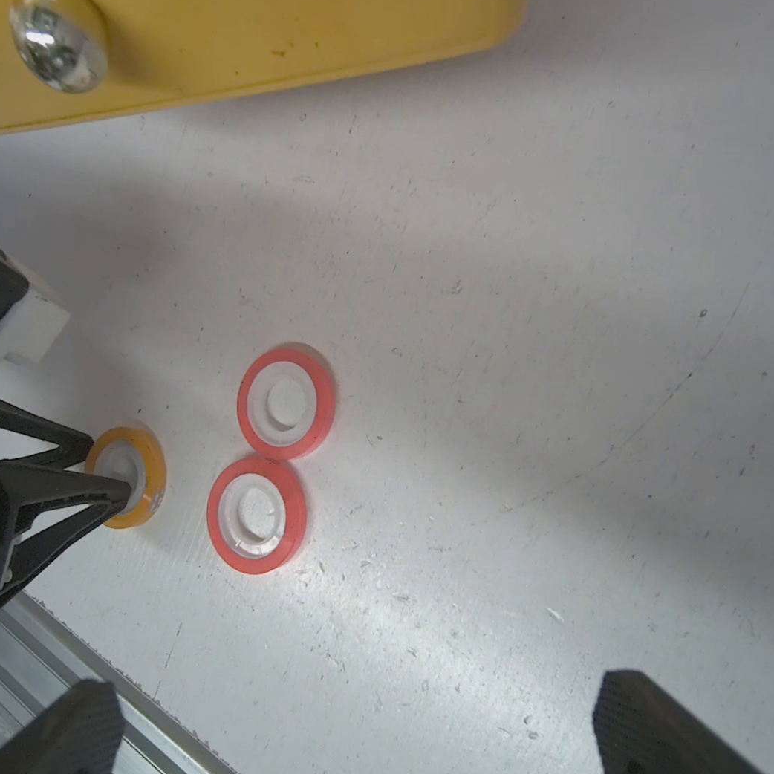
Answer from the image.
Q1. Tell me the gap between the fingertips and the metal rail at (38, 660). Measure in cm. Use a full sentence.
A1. The gap from the gripper tips to the metal rail at (38, 660) is around 28.0 cm.

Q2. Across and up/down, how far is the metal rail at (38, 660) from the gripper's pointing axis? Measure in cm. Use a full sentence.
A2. Aligning the claw with the metal rail at (38, 660) in gripper coordinates takes 17.3 cm left and 17.1 cm down.

